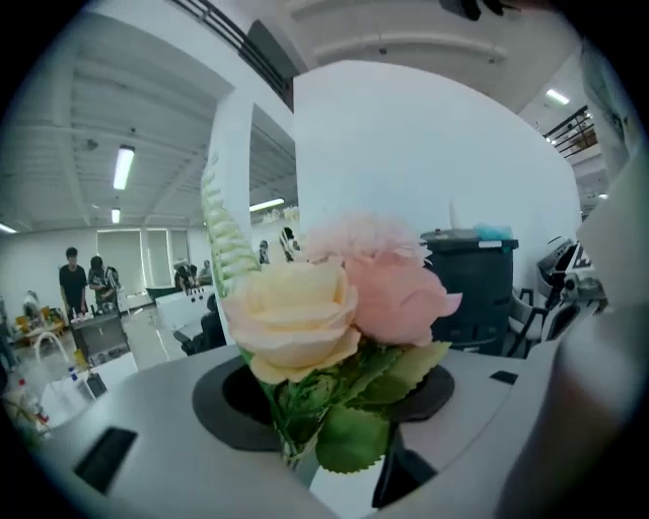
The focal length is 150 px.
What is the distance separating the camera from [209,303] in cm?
99.8

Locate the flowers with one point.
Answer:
(335, 304)

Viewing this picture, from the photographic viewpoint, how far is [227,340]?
3.171 ft

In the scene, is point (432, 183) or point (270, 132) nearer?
point (432, 183)

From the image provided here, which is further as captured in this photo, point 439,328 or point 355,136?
point 355,136

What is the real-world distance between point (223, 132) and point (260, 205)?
129.86 inches

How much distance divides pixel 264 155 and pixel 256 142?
1.236 ft

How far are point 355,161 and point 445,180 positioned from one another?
3.022 ft

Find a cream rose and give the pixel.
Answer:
[293, 308]

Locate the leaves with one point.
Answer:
(351, 450)

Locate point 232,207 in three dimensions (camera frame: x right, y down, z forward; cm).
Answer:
(-58.5, -34.7, 86.3)

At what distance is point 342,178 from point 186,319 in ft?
12.805

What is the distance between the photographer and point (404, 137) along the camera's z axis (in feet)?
4.033

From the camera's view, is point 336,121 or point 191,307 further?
point 191,307

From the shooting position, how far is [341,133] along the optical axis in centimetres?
143.8

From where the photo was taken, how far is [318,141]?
60.43 inches

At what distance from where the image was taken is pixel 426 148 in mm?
1147

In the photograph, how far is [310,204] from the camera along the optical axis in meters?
1.676

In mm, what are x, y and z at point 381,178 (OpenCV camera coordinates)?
(576, -838, 1391)

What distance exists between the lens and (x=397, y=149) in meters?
1.284
